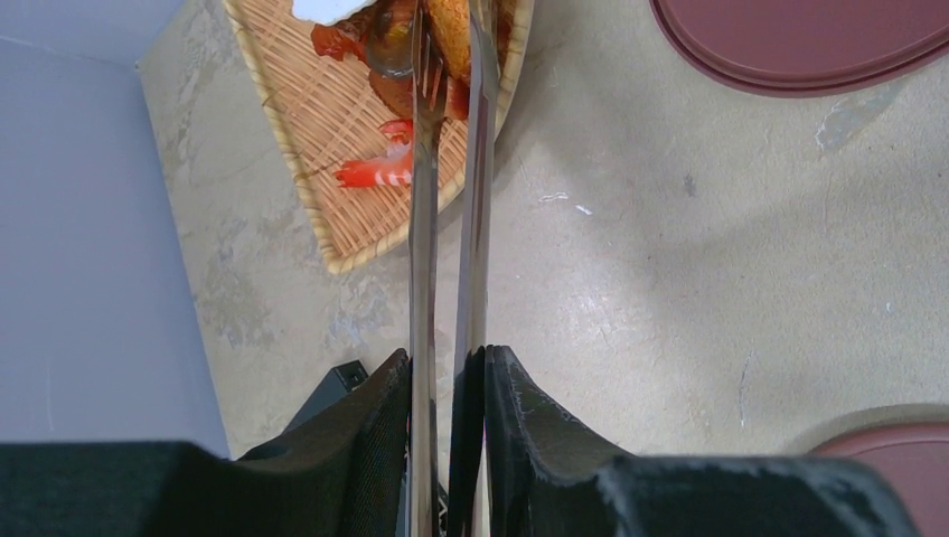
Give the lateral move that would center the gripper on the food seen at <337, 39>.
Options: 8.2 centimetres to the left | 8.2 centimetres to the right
8.2 centimetres to the left
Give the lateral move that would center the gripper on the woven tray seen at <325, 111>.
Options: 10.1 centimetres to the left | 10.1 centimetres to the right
10.1 centimetres to the left
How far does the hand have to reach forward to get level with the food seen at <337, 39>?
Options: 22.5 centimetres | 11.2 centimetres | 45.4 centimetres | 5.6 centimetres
22.5 centimetres
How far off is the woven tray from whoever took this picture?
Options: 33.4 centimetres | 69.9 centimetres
33.4 centimetres
